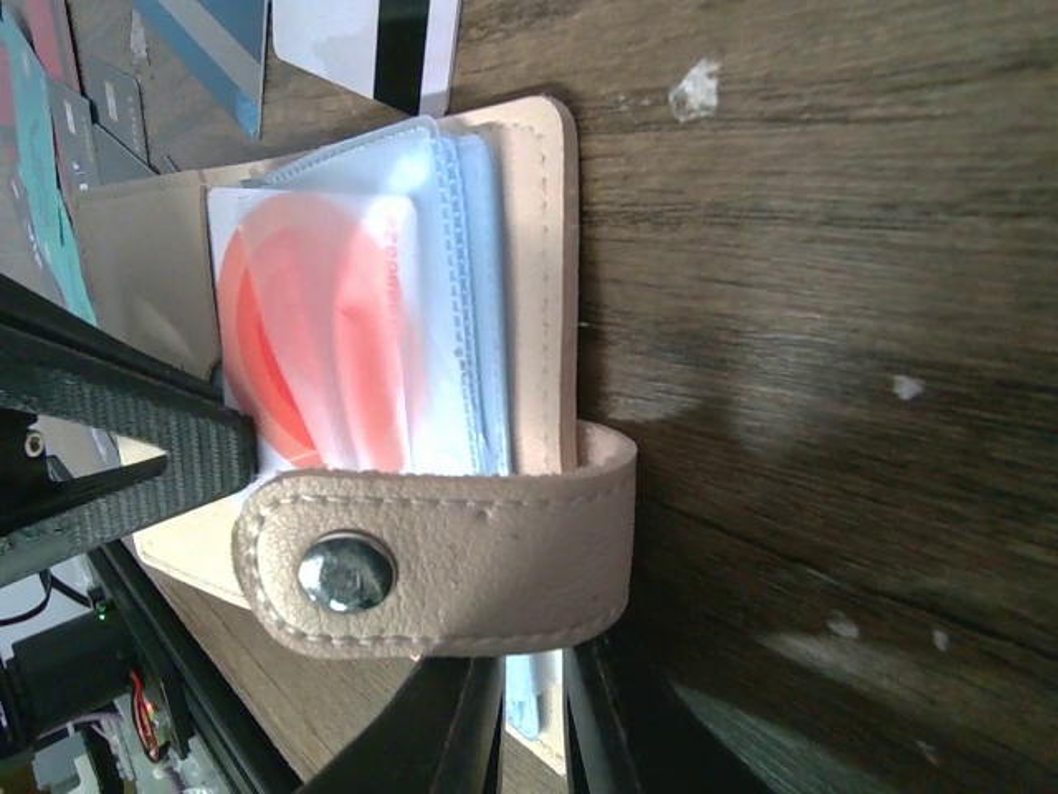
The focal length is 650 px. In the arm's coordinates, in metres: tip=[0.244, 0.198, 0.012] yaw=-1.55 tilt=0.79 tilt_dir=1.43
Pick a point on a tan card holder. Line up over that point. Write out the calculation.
Tan card holder: pixel (513, 563)
Where the gripper would land: (570, 607)
Gap right in the picture ≈ 0.013 m (measured in the arm's xy plane; from this camera angle, the point appears left of the landing spot)
Gap up in the picture ≈ 0.025 m
Picture right, in the arm's axes = (cos(yaw), sin(yaw)) = (cos(-1.55), sin(-1.55)) = (0.021, -1.000)
Picture up, in the arm's axes = (-sin(yaw), cos(yaw)) = (1.000, 0.021)
Move = gap right × picture right + gap up × picture up = 0.013 × (0.021, -1.000) + 0.025 × (1.000, 0.021) = (0.025, -0.012) m
Target = tip + move = (0.244, 0.198) + (0.025, -0.012) = (0.269, 0.186) m
Length of the move = √(0.025² + (-0.012)²) = 0.028 m
Lined up already (within 0.02 m)? 0.028 ≥ 0.02, so no
